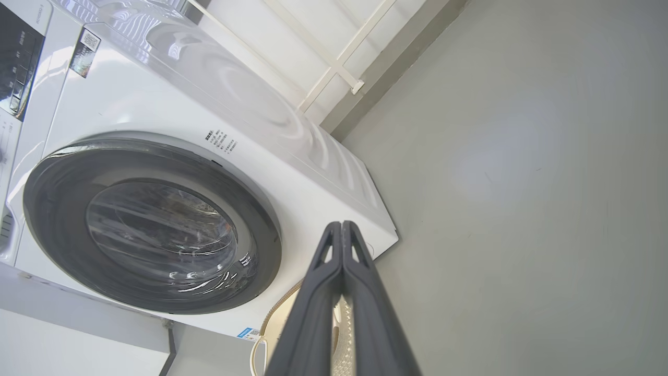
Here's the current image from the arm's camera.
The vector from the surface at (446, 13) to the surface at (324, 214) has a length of 0.93 m.
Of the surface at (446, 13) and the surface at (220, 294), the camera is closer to the surface at (220, 294).
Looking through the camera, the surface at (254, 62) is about 1.00 m away.
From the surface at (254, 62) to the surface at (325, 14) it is 0.33 m.
